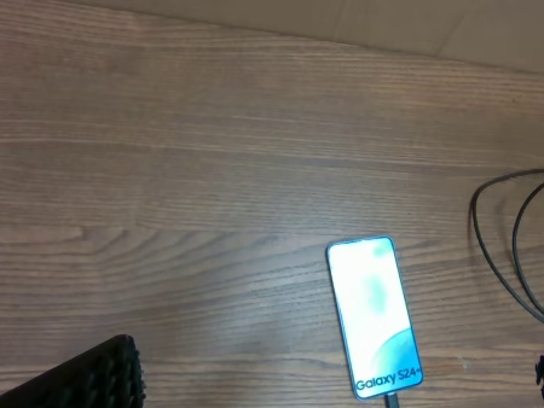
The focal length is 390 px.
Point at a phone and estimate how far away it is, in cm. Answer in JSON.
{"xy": [378, 333], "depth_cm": 40.2}
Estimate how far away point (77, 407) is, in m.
0.072
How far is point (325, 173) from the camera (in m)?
0.445
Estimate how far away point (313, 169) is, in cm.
44.3
